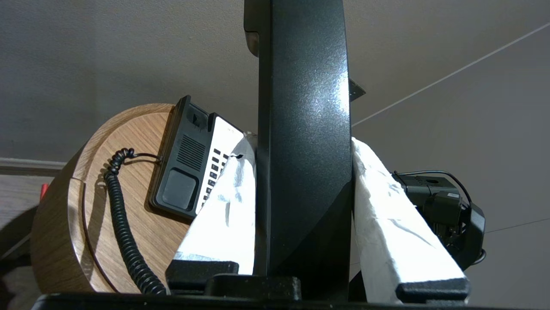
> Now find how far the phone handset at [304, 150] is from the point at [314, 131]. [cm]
around 0.8 cm
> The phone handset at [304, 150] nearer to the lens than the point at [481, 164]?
yep
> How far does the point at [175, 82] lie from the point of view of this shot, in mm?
around 585 mm
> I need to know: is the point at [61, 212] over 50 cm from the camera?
nope
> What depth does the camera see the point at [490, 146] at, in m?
around 0.848 m
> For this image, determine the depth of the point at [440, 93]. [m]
around 0.950 m
